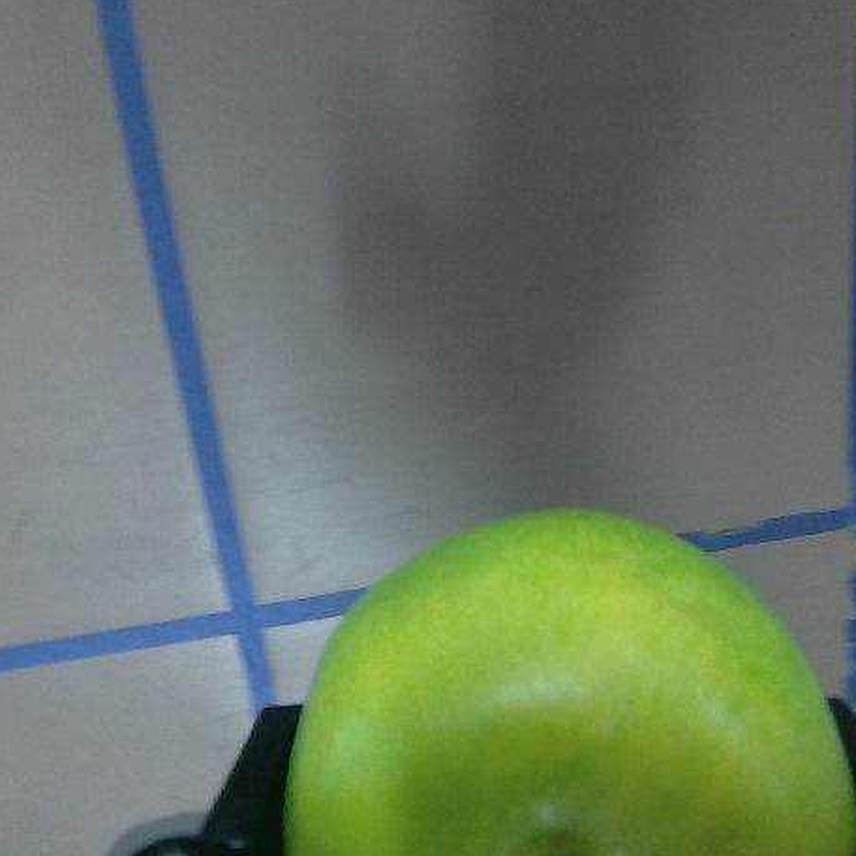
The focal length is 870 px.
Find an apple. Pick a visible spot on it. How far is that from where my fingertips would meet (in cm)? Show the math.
Where the fingertips would meet: pixel (547, 726), depth ~ 16.0 cm
Apple: pixel (564, 687), depth ~ 13.7 cm
Forward = object depth - fingertip depth = 13.7 - 16.0 = -2.3 cm
Right of the fingertips ~ 0.1 cm
Down from the fingertips ~ -1.4 cm
Straight-line distance = sqrt(forward**2 + right**2 + down**2) = sqrt((-2.3)**2 + 0.1**2 + (-1.4)**2) = 2.7 cm
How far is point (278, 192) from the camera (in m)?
0.287
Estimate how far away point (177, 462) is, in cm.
31.1
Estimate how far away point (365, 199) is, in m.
0.291
